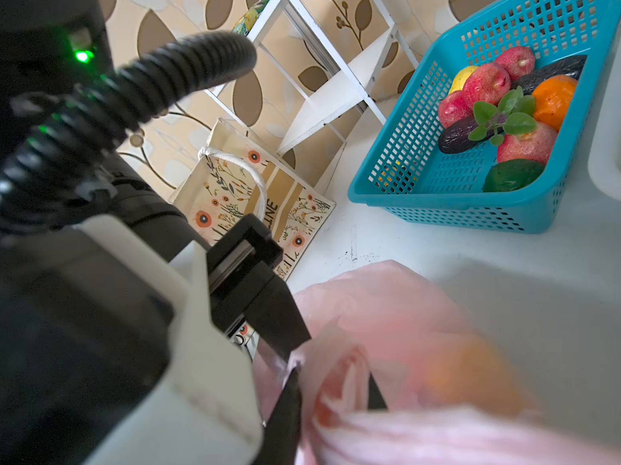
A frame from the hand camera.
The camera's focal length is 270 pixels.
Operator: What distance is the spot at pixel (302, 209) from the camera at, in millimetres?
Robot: About 638 mm.
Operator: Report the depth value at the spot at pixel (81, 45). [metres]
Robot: Roughly 0.086 m from the viewpoint.
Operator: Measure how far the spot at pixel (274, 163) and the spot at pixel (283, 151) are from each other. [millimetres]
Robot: 43 mm or so.
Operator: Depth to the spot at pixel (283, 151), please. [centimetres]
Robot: 62.4 cm or so.
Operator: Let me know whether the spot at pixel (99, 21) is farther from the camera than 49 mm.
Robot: Yes
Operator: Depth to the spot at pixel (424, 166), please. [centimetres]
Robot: The camera is 44.5 cm from the spot at pixel (424, 166).
